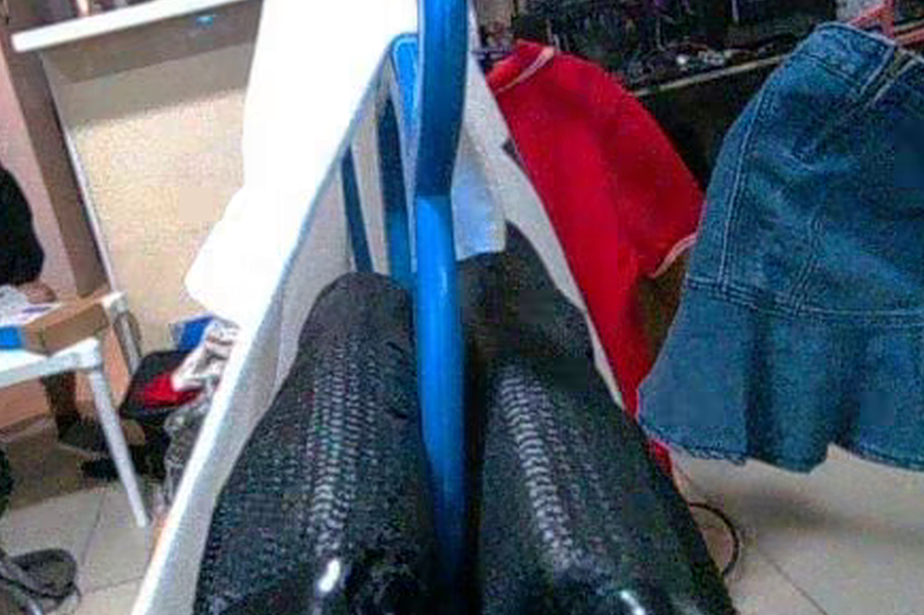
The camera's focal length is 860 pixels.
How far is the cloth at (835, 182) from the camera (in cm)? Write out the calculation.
Physical size: about 32.8 cm
Opposite edges: (835, 26), (835, 443)
Size in the image = 443 - 26 = 417 px
Depth = focal length * physical size / size in the image = 860 * 32.8 / 417 = 67.6 cm
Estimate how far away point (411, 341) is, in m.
0.073
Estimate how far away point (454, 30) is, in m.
0.074
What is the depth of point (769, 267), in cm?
64.3
